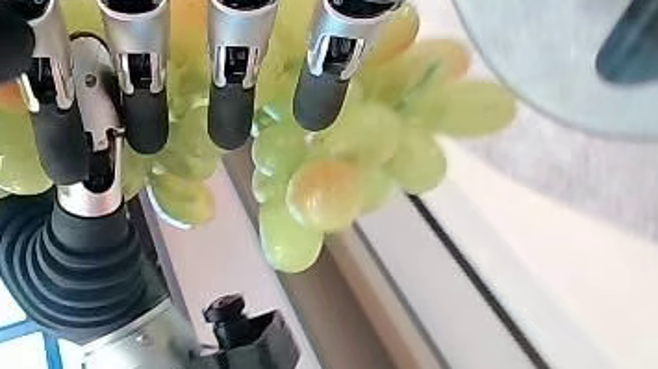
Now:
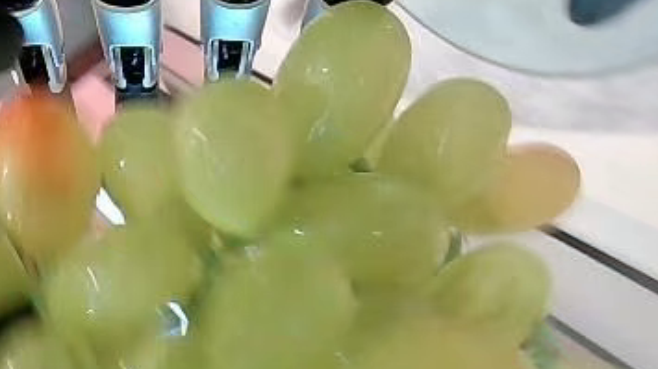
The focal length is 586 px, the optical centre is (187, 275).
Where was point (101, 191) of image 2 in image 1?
out of view
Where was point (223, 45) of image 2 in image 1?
on the gripper
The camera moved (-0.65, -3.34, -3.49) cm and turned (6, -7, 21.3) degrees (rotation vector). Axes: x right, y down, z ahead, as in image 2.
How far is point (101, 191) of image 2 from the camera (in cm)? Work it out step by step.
In image 1: out of view, so can't triangulate
Estimated depth: about 11.0 cm
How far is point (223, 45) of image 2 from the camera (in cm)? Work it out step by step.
In image 1: it moves with the camera, so can't triangulate
Estimated depth: about 14.3 cm
